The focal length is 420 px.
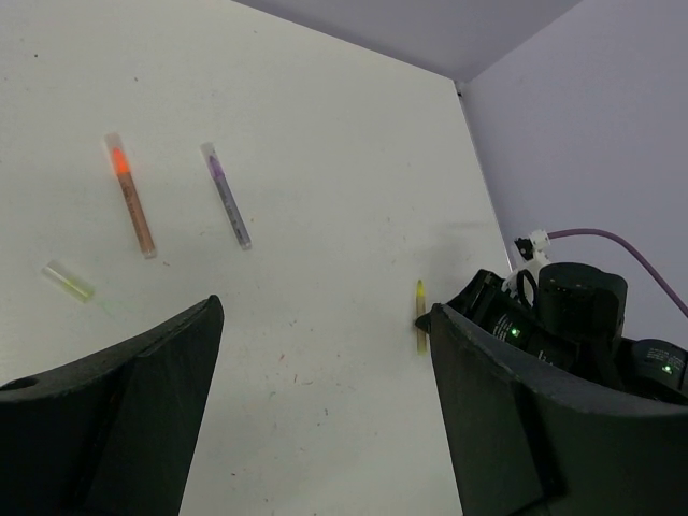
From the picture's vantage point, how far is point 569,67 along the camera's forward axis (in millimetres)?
723

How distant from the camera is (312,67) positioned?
59.0 cm

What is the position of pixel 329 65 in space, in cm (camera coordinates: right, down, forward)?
(-1.9, -28.7, 61.3)

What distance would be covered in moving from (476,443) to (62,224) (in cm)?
37.4

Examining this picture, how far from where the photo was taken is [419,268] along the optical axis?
2.015 ft

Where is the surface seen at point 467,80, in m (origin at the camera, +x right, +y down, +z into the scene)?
(0.257, -0.373, 0.862)

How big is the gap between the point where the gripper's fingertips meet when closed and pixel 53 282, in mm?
292

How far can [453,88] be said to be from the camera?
2.708 ft

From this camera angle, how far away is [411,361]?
21.77 inches

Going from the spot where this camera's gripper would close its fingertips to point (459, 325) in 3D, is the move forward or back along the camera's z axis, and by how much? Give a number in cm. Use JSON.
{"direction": "back", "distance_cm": 3.2}

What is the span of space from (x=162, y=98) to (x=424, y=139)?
42.9cm

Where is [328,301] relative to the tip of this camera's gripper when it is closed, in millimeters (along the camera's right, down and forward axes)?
(-11, 30, 348)

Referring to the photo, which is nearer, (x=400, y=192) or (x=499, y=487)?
(x=499, y=487)

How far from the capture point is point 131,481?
88 mm

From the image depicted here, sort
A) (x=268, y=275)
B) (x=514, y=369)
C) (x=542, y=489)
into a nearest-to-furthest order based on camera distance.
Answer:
(x=542, y=489) → (x=514, y=369) → (x=268, y=275)

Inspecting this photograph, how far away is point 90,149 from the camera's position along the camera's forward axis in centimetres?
37.9

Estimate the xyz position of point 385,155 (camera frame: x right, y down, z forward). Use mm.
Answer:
(65, -160, 637)

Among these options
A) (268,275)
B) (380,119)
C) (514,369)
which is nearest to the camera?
(514,369)

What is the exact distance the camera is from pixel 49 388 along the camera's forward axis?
0.071m

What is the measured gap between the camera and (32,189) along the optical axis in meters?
0.342

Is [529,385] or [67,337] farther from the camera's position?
[67,337]

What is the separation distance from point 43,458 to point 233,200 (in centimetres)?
40.7

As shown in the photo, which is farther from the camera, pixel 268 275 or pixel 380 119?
pixel 380 119

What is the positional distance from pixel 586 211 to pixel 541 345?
414 millimetres

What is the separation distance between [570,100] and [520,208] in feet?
0.664

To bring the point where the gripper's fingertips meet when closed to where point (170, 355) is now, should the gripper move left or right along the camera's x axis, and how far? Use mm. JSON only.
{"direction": "left", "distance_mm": 37}

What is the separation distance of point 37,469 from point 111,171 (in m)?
0.381
